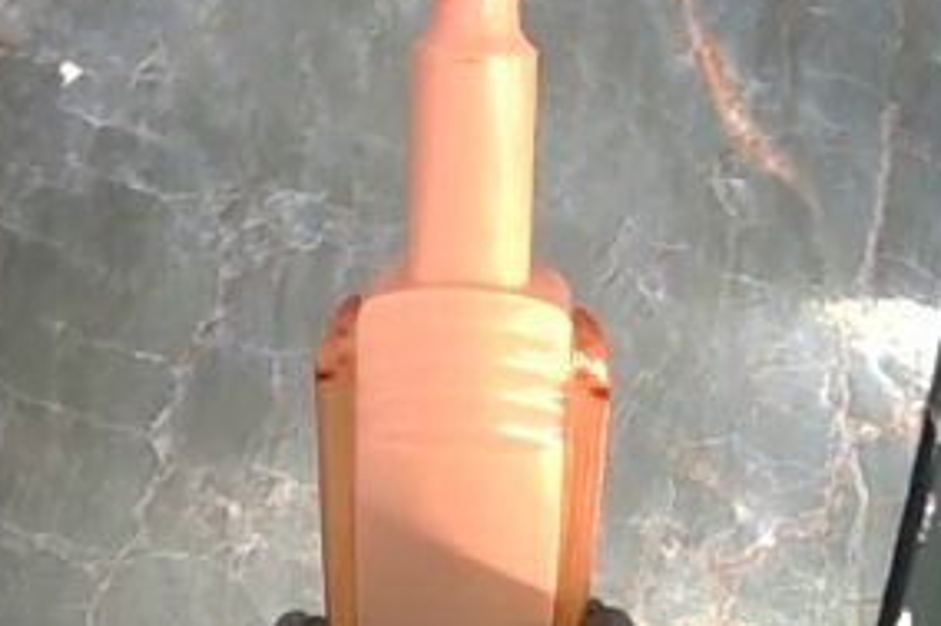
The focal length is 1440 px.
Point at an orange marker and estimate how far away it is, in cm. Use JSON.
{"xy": [458, 356], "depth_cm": 12.4}
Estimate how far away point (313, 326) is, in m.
0.231
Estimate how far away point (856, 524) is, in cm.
30.0
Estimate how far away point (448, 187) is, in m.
0.119
